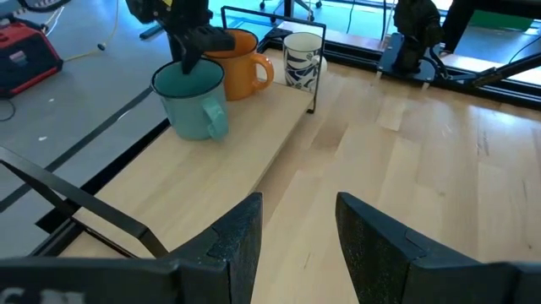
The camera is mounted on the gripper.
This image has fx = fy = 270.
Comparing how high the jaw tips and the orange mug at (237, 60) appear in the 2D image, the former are lower.
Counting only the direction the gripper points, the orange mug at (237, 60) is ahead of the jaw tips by 39.6 centimetres.
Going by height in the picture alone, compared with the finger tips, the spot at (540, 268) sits lower.
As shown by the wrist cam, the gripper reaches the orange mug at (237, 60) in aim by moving up.
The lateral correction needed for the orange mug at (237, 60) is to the left.
